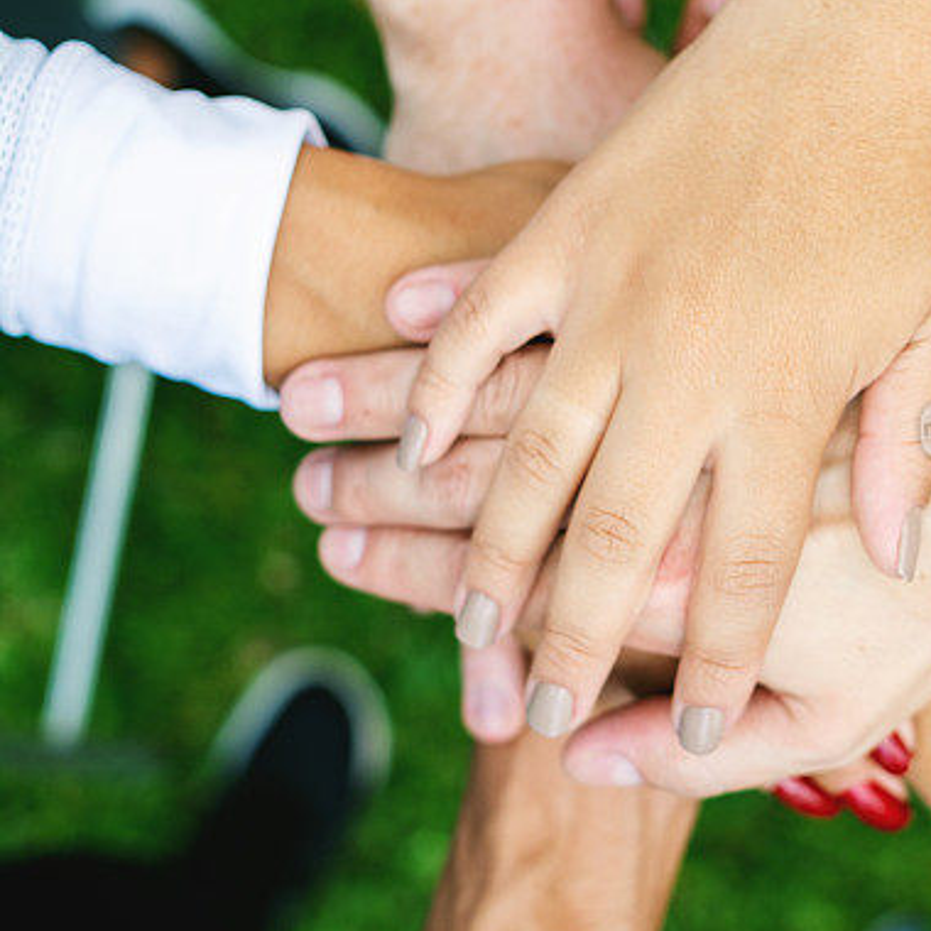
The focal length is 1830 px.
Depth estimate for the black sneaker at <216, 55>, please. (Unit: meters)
Around 1.361m.
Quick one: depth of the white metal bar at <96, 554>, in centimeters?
It's 138.0cm away.
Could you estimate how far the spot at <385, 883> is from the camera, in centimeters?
I'd estimate 148.2cm.
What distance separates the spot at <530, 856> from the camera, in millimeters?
Its depth is about 1081mm.
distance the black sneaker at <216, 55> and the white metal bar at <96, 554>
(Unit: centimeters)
About 38.6cm.
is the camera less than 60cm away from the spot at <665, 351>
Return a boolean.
false
